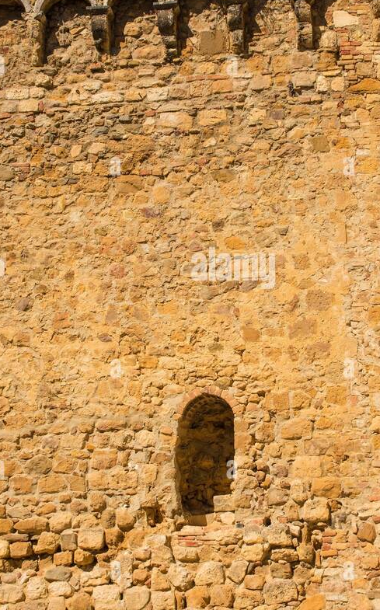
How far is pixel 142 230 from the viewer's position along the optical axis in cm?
1091

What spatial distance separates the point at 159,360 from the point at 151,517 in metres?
1.63

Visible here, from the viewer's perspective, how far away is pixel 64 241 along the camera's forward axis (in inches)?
434

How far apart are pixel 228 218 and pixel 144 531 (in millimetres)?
3435

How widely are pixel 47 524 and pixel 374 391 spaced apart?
144 inches

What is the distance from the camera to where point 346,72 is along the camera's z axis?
35.7ft

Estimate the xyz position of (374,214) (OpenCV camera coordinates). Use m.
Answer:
(1.97, -0.97, 10.51)

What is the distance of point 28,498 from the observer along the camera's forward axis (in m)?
10.5

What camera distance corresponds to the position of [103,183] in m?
11.1

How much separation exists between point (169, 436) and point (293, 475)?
1.36 meters

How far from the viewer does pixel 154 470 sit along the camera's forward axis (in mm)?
10316

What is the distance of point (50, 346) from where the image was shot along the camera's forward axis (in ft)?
35.5

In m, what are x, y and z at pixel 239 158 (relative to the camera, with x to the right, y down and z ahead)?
(0.55, -1.60, 10.88)

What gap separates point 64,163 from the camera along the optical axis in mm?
11204

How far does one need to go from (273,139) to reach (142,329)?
253 cm

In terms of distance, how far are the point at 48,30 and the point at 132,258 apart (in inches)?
116

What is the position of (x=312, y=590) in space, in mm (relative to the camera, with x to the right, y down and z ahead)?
(1207, 2822, 9770)

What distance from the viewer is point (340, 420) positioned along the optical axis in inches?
399
